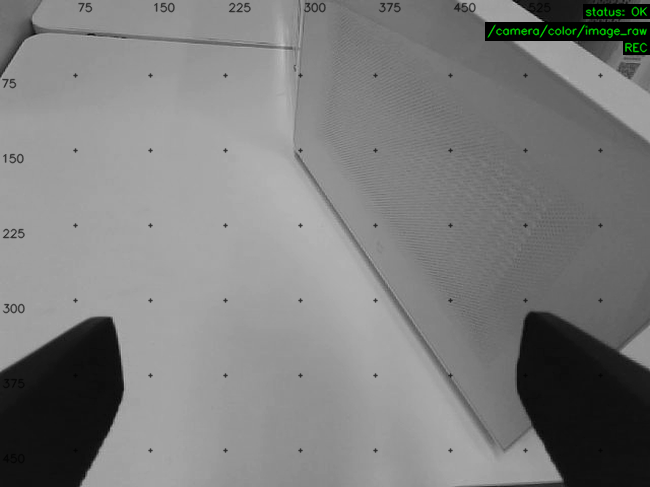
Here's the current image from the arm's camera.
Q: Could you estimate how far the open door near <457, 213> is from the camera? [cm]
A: 30.7 cm
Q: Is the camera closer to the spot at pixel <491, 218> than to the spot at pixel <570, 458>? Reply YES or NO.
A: NO
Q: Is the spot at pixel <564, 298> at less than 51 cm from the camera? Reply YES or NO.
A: YES
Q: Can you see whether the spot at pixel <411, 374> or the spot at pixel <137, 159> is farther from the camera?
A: the spot at pixel <137, 159>
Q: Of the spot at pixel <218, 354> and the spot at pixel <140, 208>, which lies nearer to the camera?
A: the spot at pixel <218, 354>
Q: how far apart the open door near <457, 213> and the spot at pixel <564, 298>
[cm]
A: 7.3 cm
